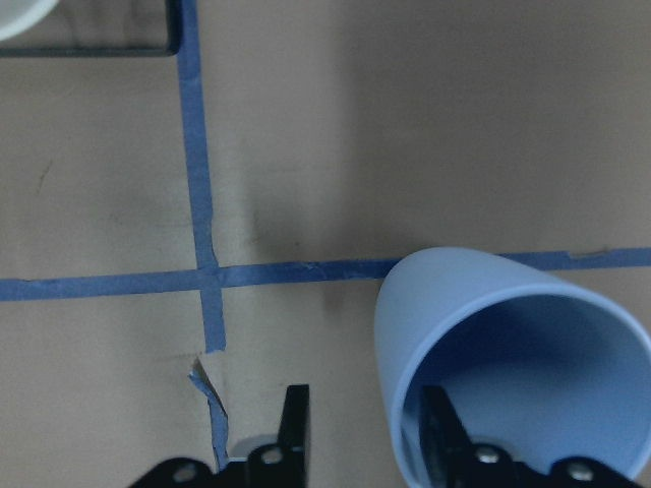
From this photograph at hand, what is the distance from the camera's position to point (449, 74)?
0.701ft

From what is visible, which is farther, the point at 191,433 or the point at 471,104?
the point at 191,433

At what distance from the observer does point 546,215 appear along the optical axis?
0.23m

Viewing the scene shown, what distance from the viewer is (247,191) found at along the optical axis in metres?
0.22

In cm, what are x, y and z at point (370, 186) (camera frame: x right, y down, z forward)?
(1.9, -2.7, 22.2)

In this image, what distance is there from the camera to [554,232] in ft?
0.76

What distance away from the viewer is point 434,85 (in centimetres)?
21.4

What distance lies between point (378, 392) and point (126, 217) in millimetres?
152

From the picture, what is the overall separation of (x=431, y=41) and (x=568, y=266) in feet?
0.42

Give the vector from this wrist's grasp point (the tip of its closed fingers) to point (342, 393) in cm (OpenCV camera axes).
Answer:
(-0.5, 1.9, 8.2)

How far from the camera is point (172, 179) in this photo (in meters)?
0.22

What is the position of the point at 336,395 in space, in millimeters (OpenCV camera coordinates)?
(3, 79, 243)

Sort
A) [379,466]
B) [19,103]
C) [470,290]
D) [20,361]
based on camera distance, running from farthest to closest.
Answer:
[379,466] → [20,361] → [19,103] → [470,290]

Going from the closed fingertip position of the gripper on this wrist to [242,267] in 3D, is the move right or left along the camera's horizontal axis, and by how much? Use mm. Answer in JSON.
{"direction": "left", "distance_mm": 54}

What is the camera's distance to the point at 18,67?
0.20 metres

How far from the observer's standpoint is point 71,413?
0.24m

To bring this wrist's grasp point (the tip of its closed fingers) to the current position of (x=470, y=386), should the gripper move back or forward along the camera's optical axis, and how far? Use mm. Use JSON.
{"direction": "forward", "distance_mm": 47}

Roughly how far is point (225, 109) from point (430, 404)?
0.492ft

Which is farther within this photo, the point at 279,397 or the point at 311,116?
the point at 279,397

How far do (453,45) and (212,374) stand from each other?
0.19 m

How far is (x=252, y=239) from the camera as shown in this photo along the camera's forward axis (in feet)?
0.73

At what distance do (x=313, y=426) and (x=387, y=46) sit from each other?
190mm

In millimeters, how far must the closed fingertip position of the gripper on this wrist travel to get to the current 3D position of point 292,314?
81

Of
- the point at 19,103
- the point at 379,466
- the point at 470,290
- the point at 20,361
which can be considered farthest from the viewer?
the point at 379,466

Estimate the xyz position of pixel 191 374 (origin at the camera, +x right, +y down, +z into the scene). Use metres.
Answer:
(-0.069, 0.066, 0.235)

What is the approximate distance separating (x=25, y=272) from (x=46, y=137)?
0.211ft
